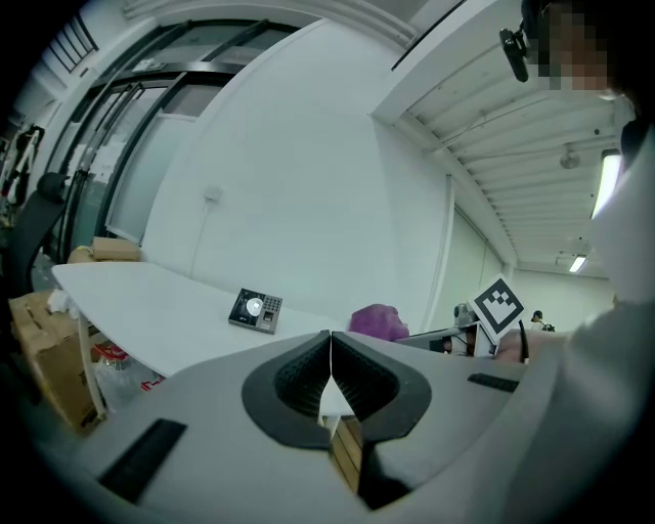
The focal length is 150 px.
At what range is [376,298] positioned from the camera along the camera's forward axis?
1.144 metres

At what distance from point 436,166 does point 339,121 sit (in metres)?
1.242

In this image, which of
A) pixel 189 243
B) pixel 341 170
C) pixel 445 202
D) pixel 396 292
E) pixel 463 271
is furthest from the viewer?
pixel 463 271

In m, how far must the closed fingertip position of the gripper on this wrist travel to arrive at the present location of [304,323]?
0.604

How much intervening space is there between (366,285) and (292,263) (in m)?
0.558

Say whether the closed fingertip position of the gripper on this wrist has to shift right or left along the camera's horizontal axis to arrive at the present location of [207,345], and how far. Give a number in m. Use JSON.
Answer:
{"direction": "left", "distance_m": 0.309}

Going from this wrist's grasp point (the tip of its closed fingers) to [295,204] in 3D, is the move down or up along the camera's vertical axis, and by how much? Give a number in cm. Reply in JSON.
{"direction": "up", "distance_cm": 40.8}

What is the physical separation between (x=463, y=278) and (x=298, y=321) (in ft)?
8.113

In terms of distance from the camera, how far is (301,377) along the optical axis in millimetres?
67

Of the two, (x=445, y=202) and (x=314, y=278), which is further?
(x=445, y=202)

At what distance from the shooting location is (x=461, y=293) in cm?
188.0

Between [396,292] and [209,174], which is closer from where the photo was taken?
[209,174]

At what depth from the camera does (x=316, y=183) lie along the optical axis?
0.945 metres

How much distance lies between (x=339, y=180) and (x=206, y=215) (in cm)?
87.4

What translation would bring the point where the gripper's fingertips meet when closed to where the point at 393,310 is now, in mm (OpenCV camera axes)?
(100, 29, 130)

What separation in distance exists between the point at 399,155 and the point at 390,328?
1565 millimetres

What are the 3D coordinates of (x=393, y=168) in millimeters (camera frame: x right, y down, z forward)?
(562, -808, 1163)

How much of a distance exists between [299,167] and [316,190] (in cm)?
19.4

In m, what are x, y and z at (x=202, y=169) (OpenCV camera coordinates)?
(-0.769, -0.562, 0.702)

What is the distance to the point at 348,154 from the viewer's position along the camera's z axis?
1012 millimetres

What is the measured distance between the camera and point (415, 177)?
1261mm

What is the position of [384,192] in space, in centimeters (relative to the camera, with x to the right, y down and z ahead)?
(44.4, -54.8, 113.3)

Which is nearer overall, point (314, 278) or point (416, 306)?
point (314, 278)

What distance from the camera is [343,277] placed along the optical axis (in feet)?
3.403

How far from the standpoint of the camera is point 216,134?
2.305 ft

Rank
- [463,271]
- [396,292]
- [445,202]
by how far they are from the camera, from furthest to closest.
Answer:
[463,271]
[445,202]
[396,292]

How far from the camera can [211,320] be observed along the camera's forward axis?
411 mm
